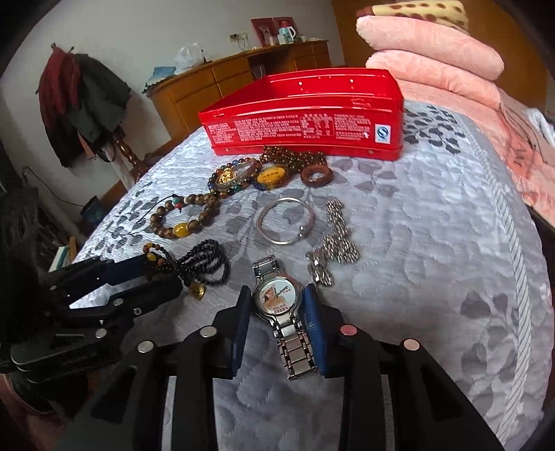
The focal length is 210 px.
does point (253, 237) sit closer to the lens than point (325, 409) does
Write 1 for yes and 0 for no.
0
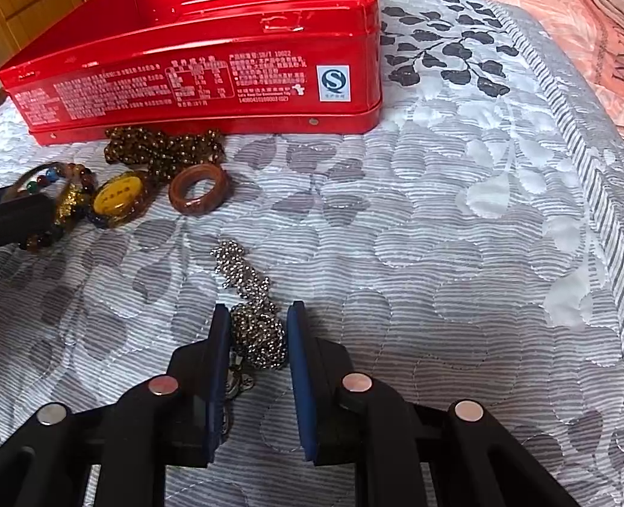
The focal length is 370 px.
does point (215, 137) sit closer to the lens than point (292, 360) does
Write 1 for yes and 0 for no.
0
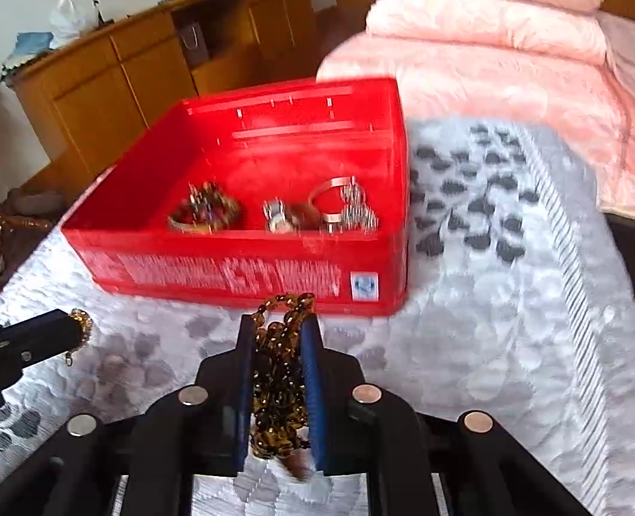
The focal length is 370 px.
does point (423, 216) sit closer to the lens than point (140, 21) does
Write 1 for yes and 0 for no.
1
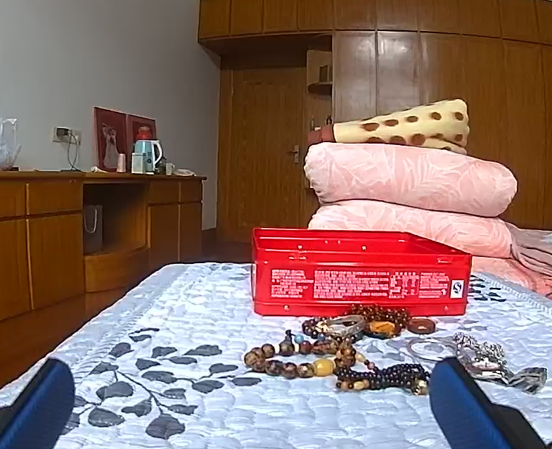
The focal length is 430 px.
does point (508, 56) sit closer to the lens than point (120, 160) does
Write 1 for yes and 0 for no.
0
